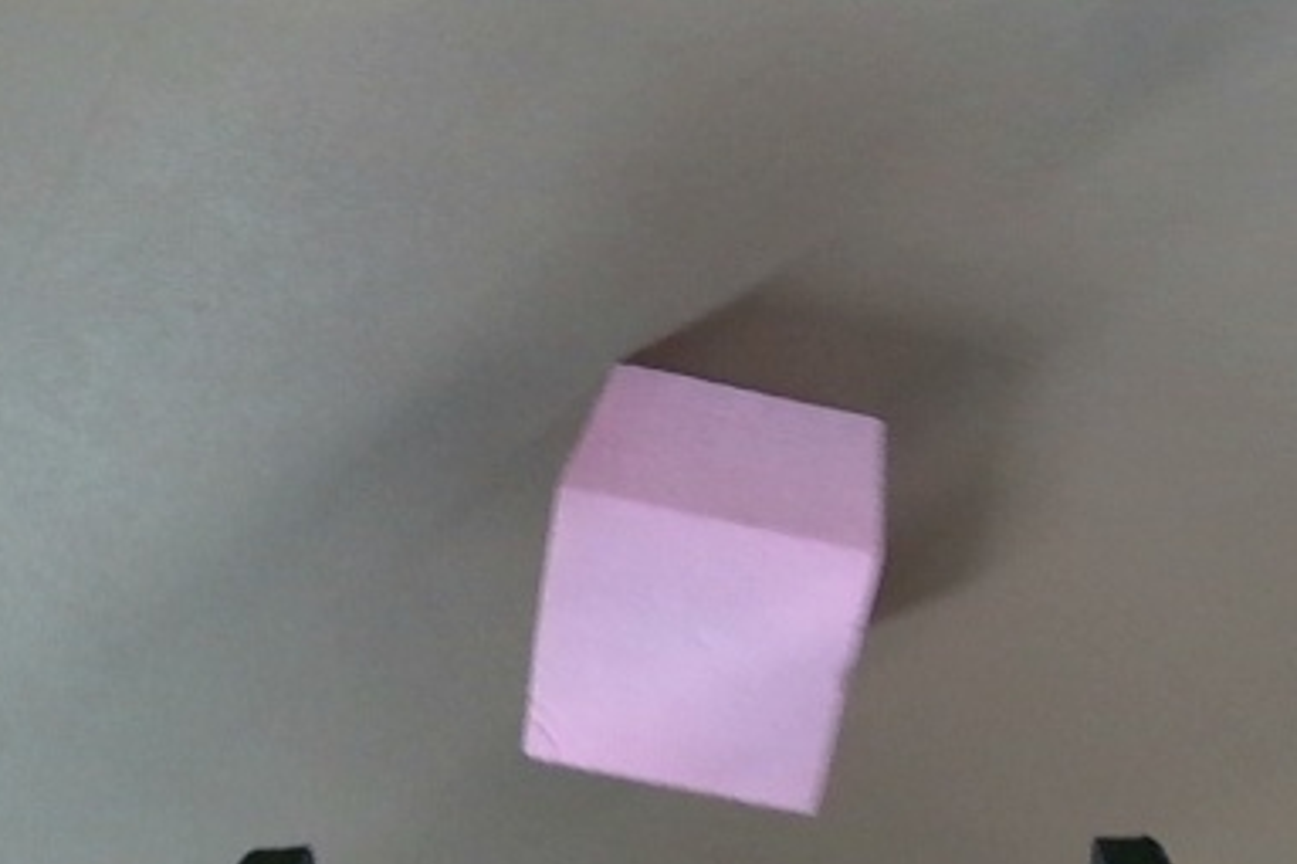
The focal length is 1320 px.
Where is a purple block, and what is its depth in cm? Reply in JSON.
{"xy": [716, 537], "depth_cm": 22.7}
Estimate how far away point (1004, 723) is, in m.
0.32
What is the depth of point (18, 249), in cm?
28.5
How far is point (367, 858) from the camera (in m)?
0.35
